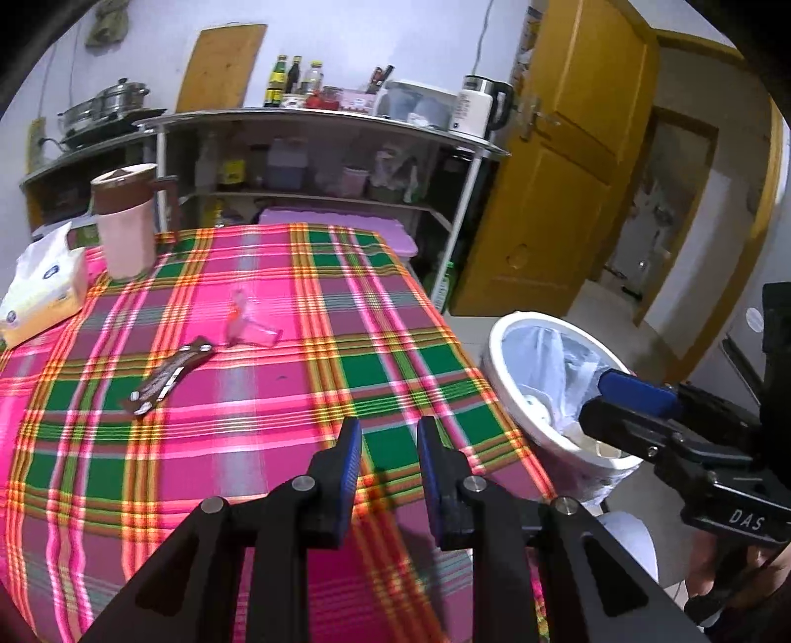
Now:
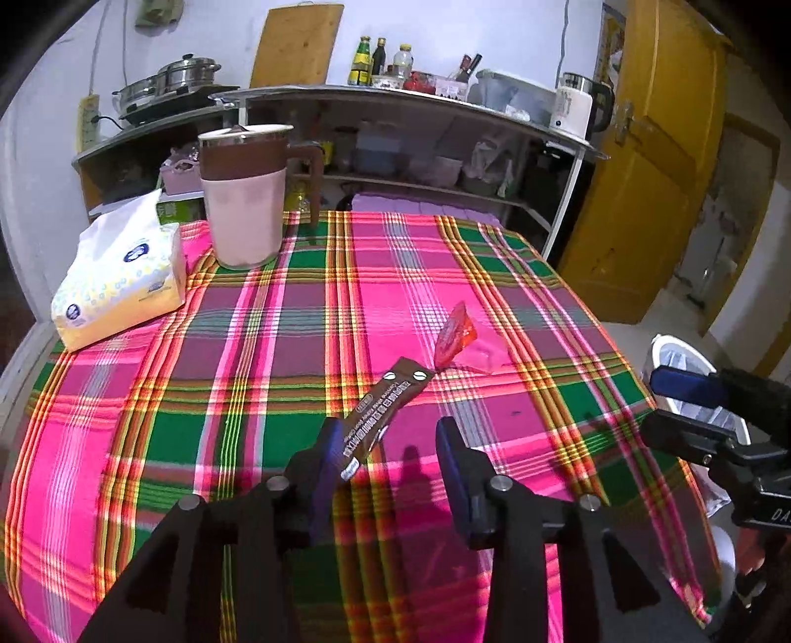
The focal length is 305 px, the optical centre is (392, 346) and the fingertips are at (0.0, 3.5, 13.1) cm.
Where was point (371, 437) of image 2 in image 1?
[161, 390]
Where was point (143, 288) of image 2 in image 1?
[53, 298]
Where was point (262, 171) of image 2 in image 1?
[132, 205]
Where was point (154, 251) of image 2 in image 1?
[61, 271]
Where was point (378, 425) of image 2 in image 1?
[167, 382]
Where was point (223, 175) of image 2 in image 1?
[107, 210]
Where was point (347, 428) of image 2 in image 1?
[147, 383]
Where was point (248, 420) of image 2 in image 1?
[101, 382]
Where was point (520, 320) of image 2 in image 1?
[328, 304]
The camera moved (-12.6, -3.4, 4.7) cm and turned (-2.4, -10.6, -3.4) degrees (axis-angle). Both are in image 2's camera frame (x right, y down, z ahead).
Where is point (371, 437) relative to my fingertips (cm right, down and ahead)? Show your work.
Same point in image 1: (161, 390)
Lens distortion: too large to triangulate
Depth by eye: about 16.0 cm
Right of the camera = (x - centre x) * depth / focal length = (371 - 392) * 16.0 / 305 = -1.1 cm
Down from the camera = (y - centre y) * depth / focal length = (437 - 346) * 16.0 / 305 = 4.8 cm
From the fingertips = (right, down, depth) - fingertips = (-1.1, 4.8, 16.0) - (0.0, 3.5, 13.1) = (-1.1, 1.3, 2.9) cm
Between the fingers? no
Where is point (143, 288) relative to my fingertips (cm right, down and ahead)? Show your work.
Same point in image 1: (53, 298)
Lens distortion: too large to triangulate
Depth by eye: about 17.3 cm
Right of the camera: about -19.2 cm
Down from the camera: about -4.4 cm
From the fingertips = (right, down, depth) - fingertips = (-19.2, -4.4, 17.3) - (0.0, 3.5, 13.1) = (-19.2, -7.9, 4.2) cm
Between the fingers? no
